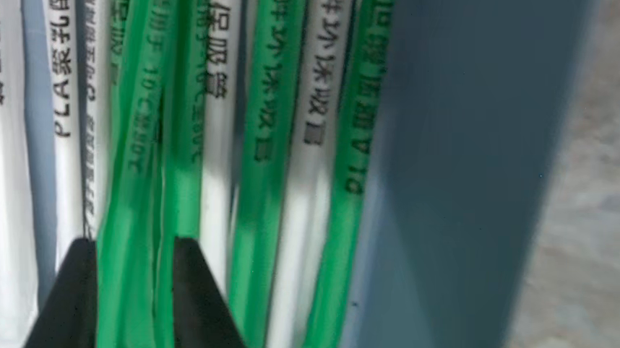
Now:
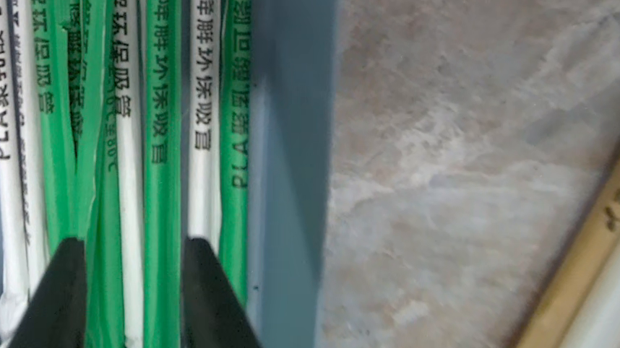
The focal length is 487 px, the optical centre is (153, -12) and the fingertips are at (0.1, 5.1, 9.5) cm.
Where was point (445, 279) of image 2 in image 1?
[599, 319]
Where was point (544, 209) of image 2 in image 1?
out of view
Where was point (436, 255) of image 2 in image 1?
[593, 290]
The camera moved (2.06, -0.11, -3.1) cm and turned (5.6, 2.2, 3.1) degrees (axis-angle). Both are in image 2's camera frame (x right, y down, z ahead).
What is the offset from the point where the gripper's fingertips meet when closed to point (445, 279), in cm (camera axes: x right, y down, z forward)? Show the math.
Same point in image 1: (599, 319)
Lens distortion: small
Corrected for the turn = (599, 319) rotated by (-5.6, -2.2, -3.1) degrees = (615, 354)
Disparity in x = 615 − 445 = 170 px
Pixels from centre = 615 − 153 = 462 px
Depth = (focal length × move right − pixels from centre × move ahead) ÷ disparity = (487 × 2.06 − 462 × (-3.1)) ÷ 170 = (1003.22 − (-1432.2)) ÷ 170 = 2435.42 ÷ 170 = 14.3 cm
Right of the camera ≈ 8.6 cm
Down from the camera ≈ 8.0 cm
Offset = (right, down, depth) − fingertips = (8.6, 8.0, 14.3) − (0.1, 5.1, 9.5) = (8.5, 2.9, 4.8) cm
Is that point where the fingertips would close? no
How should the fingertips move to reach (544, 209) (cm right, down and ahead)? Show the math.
Same point in image 1: out of view, so can't triangulate
Estimated depth ≈ 13.8 cm
Right of the camera ≈ 11.1 cm
Down from the camera ≈ 5.9 cm
Offset = (right, down, depth) − fingertips = (11.1, 5.9, 13.8) − (0.1, 5.1, 9.5) = (11.0, 0.8, 4.3) cm
Is that point where the fingertips would close? no
